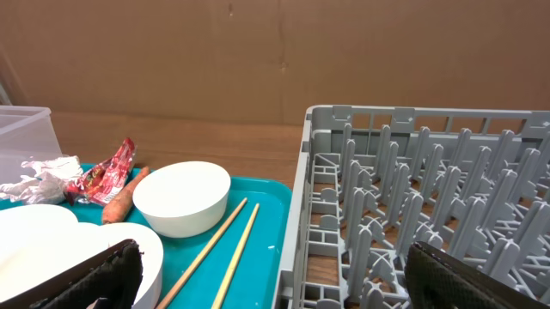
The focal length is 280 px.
### Does the bowl at <180, 194> appear on the left or right relative to the tool tip?
Left.

### Does the red wrapper appear on the left or right relative to the tool tip?
Left.

### Forward gap along the tool axis between gripper tips and the red wrapper (centimetres)?
~29 cm.

